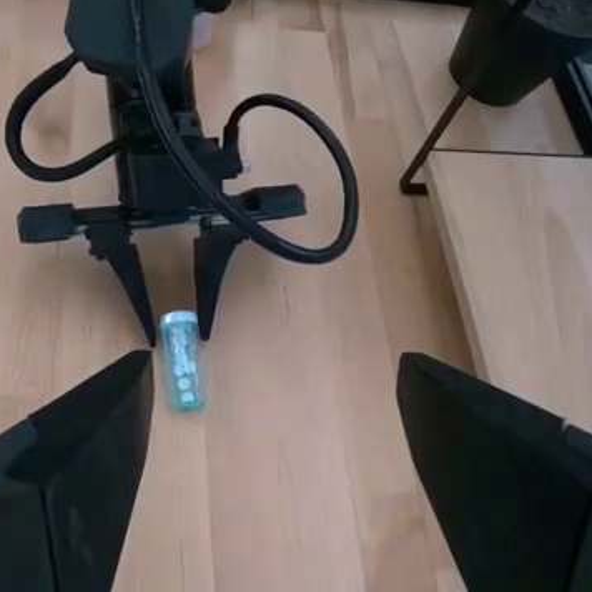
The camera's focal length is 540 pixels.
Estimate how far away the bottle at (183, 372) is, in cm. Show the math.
Physical span ≈ 6.5 cm
Edges: (178, 311), (187, 410)
Span in the image = √((187 − 178)² + (410 − 311)²) = 99 px
Distance from the camera = focal length × physical span / span in the image = 540 × 6.5 / 99 = 35.5 cm
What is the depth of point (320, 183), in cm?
45.4
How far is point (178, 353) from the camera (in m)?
0.355
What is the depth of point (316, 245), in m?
0.429
